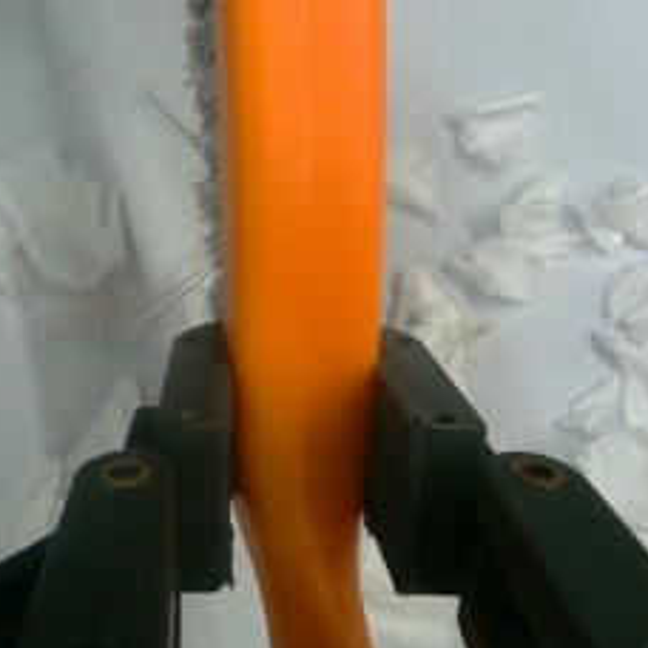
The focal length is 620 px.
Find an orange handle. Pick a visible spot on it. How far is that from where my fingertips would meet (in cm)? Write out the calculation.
Where the fingertips would meet: pixel (286, 376), depth ≈ 11.2 cm
Orange handle: pixel (299, 49), depth ≈ 7.9 cm
Ahead = object depth - fingertip depth = 7.9 - 11.2 = -3.3 cm
Right of the fingertips ≈ -0.1 cm
Down from the fingertips ≈ -4.4 cm
Distance = √(ahead² + right² + down²) = √((-3.3)² + (-0.1)² + (-4.4)²) = 5.5 cm
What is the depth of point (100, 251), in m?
0.220
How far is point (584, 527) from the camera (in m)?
0.062
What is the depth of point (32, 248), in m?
0.216
